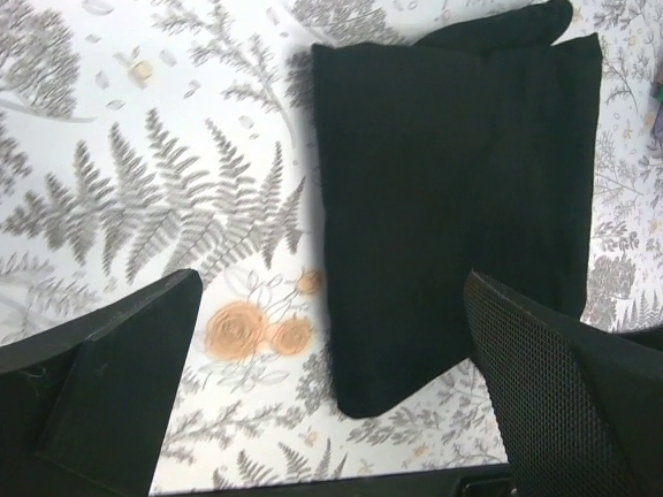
What is the Euclidean distance from the gripper fingertips to the cloth at 458,135?
1. 3 inches 2. 8 inches 3. 4 inches
Answer: 2
